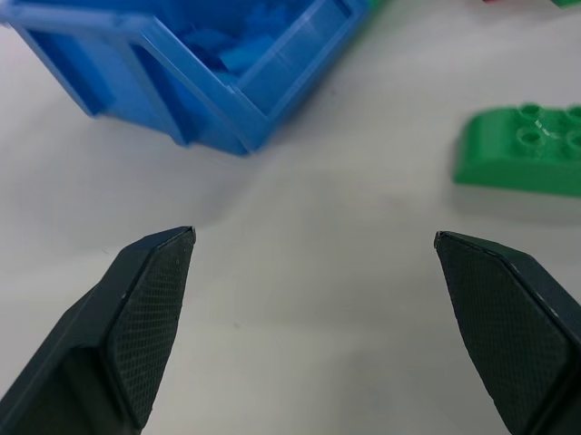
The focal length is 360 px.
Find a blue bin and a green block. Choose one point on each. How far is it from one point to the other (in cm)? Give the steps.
Blue bin: pixel (242, 83), depth ≈ 16.7 cm
Green block: pixel (525, 149), depth ≈ 14.1 cm
Offset across the image ≈ 12.1 cm
Depth offset = 16.7 − 14.1 = 2.6 cm
Total distance = √(offset across the image² + depth offset²) = √(12.1² + 2.6²) = 12.4 cm
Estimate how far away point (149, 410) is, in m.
0.07
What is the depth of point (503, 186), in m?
0.15
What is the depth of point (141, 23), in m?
0.15
